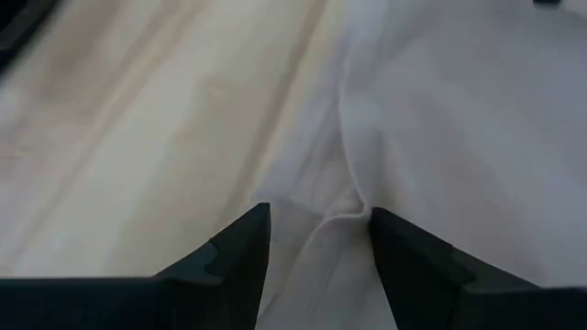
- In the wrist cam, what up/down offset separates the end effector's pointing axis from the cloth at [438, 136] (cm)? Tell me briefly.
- Shift 2.2 cm up to line up.
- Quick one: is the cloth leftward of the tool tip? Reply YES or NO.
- NO
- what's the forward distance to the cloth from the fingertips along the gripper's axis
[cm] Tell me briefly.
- Something like 3.1 cm.
